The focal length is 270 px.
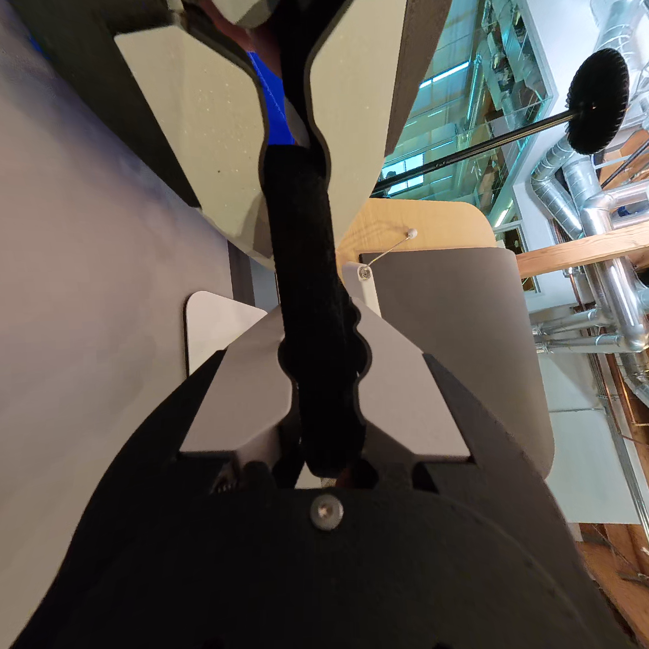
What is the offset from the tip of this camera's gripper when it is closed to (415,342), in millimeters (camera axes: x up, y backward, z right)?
(-32, -108, 87)

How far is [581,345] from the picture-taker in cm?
281.2

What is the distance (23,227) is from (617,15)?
3734 millimetres

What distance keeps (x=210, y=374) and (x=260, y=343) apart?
0.79 inches

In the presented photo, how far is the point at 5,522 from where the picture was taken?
0.136m

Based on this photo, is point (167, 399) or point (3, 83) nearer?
point (167, 399)

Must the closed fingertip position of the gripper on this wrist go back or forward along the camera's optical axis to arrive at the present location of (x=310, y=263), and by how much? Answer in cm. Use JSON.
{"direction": "back", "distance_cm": 5.9}

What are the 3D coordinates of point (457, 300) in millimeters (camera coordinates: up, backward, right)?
(26, -295, 144)

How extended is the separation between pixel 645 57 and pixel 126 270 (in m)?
3.607

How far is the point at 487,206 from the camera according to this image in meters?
4.717

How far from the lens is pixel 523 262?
225.2cm

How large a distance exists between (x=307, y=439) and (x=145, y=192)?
10.91 inches

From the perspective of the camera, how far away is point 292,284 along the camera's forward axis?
94 millimetres

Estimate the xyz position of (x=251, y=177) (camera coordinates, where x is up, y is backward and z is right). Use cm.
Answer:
(4.6, -8.5, -2.3)

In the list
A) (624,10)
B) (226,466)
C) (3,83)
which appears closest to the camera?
(226,466)

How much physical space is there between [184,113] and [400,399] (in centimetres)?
9.4

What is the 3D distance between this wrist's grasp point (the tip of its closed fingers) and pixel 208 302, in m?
0.192

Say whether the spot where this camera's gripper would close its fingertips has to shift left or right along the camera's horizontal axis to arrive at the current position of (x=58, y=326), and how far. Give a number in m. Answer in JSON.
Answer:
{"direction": "left", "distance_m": 0.168}

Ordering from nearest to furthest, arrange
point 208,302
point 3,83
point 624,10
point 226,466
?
point 226,466 < point 3,83 < point 208,302 < point 624,10

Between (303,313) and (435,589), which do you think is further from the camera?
(303,313)

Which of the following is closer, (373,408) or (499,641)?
(499,641)

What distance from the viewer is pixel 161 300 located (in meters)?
0.247

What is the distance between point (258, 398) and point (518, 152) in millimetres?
4804

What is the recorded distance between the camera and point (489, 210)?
15.304 ft

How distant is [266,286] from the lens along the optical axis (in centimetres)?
43.0

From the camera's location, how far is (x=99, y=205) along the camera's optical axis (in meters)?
0.212

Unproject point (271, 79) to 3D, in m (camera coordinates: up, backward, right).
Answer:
(0.340, -0.379, -0.074)
